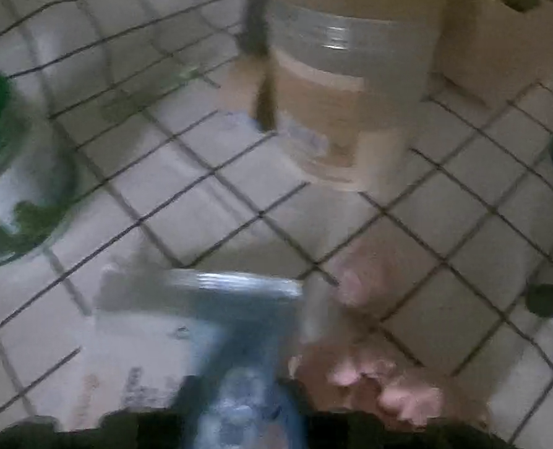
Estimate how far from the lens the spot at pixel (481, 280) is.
About 19.8 cm.
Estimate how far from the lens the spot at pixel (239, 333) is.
About 17.3 cm.
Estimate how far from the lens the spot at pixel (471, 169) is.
About 23.8 cm.
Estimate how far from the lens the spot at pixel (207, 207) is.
About 22.6 cm.
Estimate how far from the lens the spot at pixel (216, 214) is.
About 22.3 cm.
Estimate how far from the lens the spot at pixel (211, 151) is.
About 25.0 cm.
